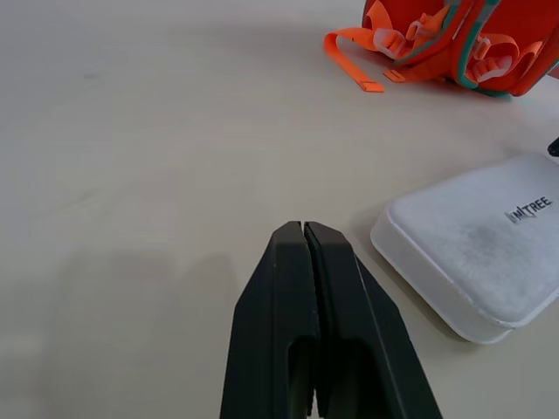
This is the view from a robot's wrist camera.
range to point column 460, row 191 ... 16.9 centimeters
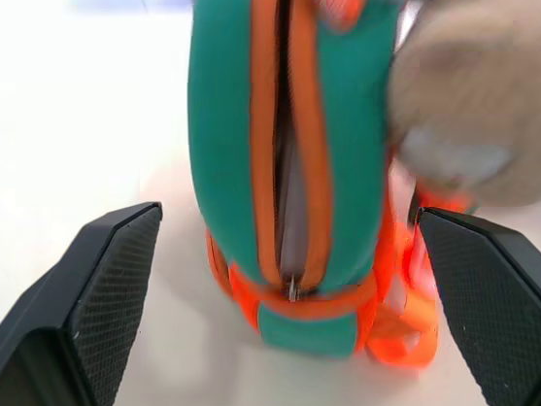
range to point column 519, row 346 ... 6.6 centimeters
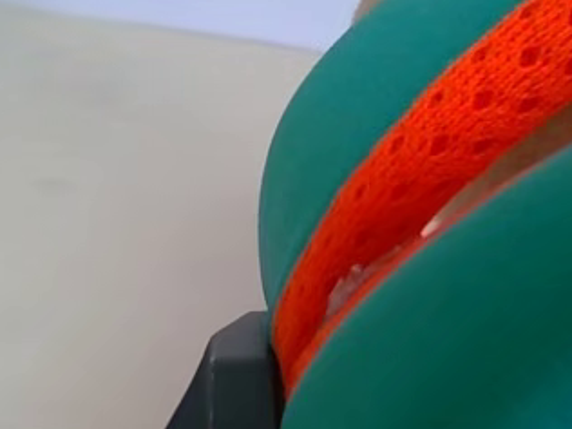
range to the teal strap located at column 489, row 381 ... 5.9 centimeters
